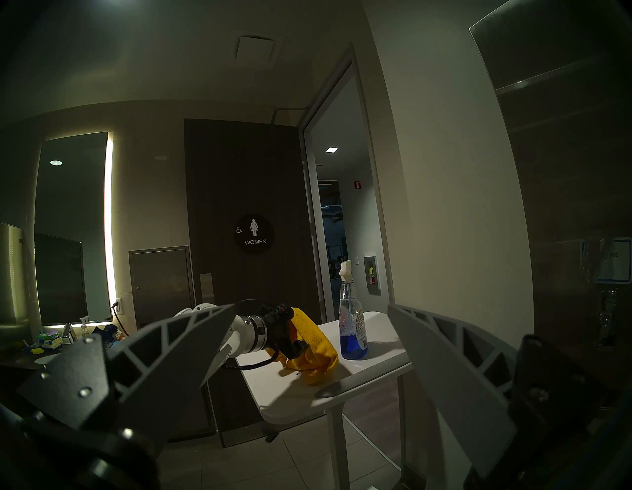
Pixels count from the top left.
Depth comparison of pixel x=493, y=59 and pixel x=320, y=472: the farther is pixel x=320, y=472.
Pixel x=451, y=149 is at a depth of 0.477 meters.
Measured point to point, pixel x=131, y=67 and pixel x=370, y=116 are 1.653 meters apart.
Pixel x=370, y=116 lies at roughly 1.131 meters from the camera.
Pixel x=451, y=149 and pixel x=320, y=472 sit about 1.767 meters from each other.
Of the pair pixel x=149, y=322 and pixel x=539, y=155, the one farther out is pixel x=149, y=322.
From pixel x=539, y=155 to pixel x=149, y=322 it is 2.099 meters.
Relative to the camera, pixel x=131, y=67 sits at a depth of 1.333 meters.
